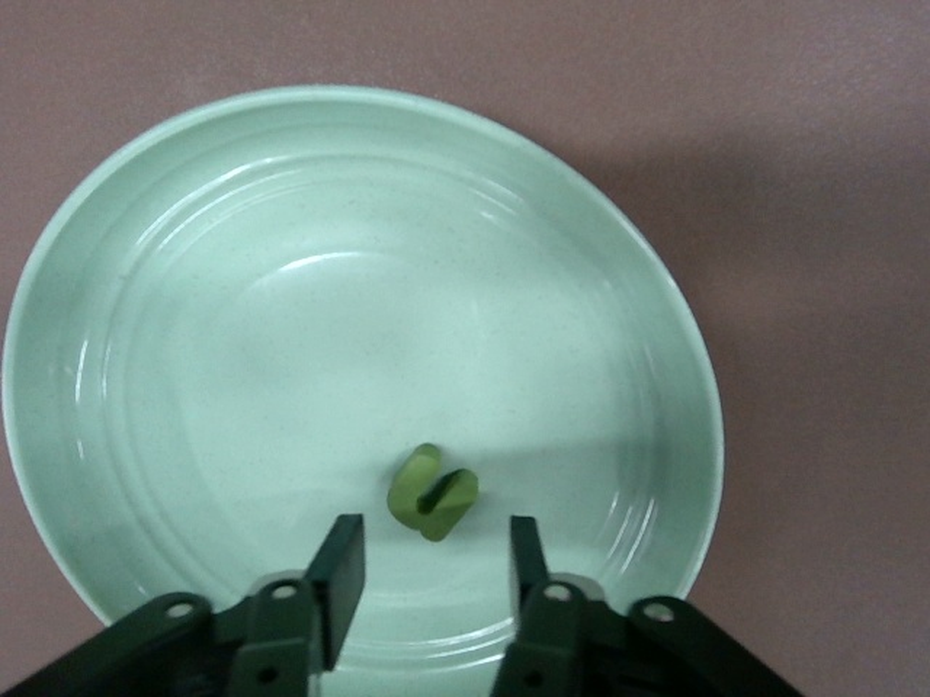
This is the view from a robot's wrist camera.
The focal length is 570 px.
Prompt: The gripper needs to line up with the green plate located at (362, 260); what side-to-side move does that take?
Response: 2.0 cm to the left.

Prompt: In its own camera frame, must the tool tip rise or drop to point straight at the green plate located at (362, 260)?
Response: Up.

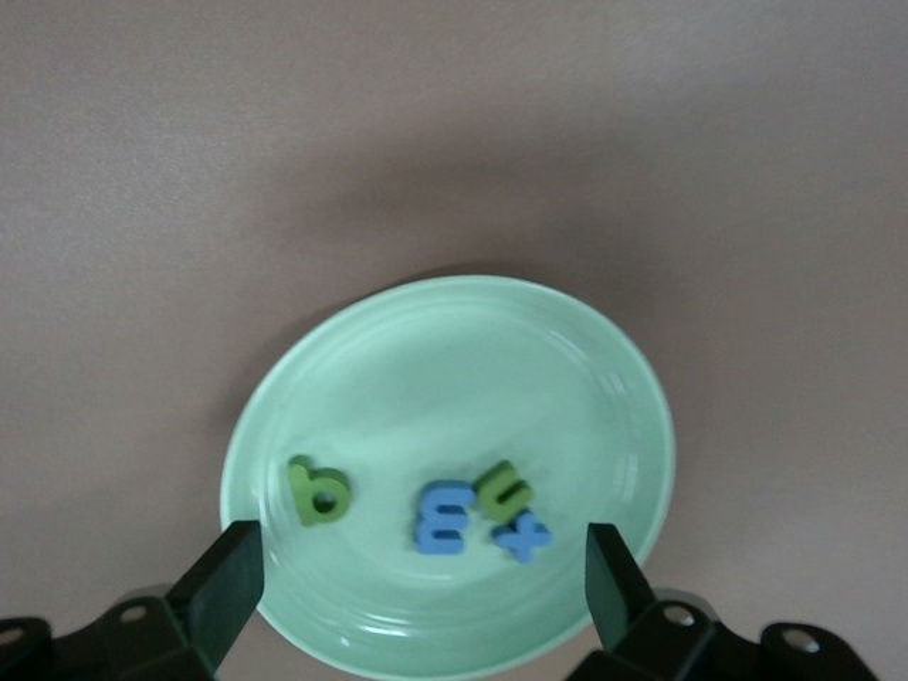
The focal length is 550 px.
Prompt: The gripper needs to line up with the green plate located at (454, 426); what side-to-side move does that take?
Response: 0.8 cm to the right.

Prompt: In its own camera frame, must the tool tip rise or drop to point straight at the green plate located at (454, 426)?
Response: Up.

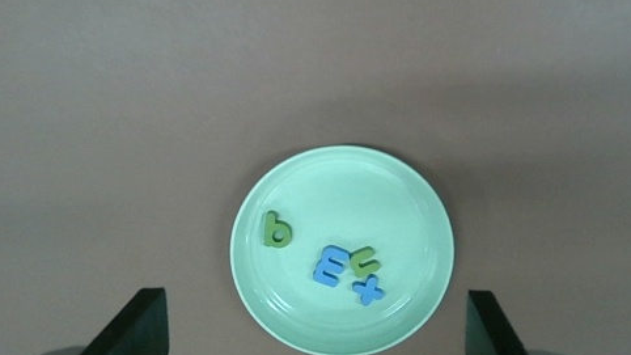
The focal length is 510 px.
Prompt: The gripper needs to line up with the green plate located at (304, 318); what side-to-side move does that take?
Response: 3.2 cm to the left.

